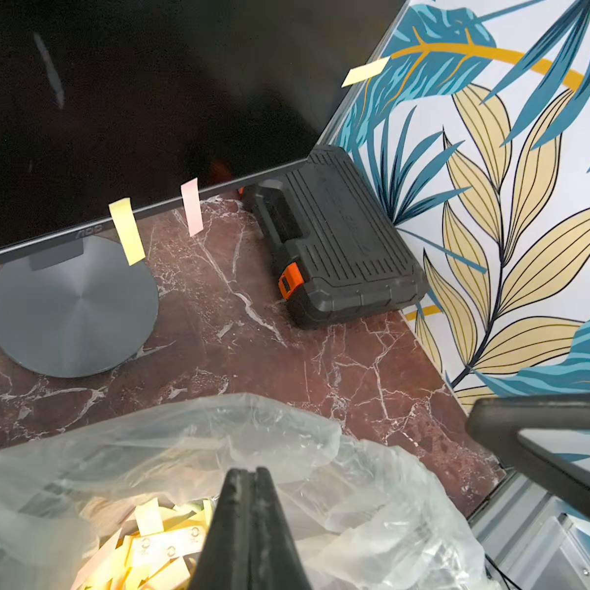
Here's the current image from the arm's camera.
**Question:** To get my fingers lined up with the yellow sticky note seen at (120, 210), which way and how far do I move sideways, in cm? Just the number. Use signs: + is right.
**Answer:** -11.3

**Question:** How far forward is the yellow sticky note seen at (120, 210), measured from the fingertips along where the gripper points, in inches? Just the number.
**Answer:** 9.3

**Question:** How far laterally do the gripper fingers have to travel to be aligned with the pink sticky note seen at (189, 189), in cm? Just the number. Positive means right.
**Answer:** -5.7

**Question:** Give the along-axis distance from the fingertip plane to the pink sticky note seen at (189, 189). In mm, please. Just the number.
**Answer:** 282

